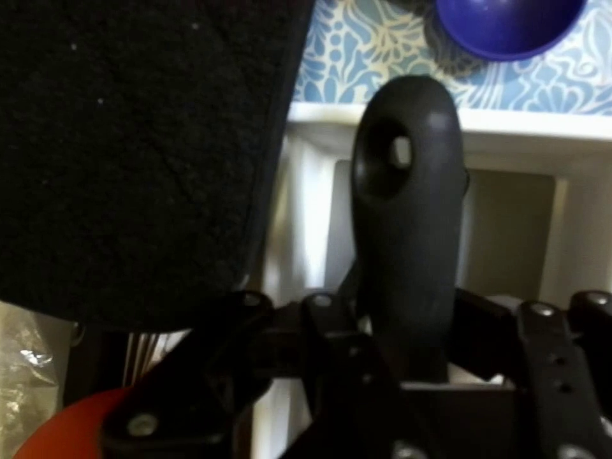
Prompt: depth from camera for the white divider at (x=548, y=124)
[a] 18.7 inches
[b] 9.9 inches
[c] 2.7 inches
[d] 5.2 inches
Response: d

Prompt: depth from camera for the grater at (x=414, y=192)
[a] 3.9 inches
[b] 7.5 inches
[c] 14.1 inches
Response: a

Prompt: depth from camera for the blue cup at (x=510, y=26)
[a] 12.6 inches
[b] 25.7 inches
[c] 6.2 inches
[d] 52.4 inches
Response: c

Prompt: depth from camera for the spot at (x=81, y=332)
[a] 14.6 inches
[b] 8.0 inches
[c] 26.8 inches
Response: b

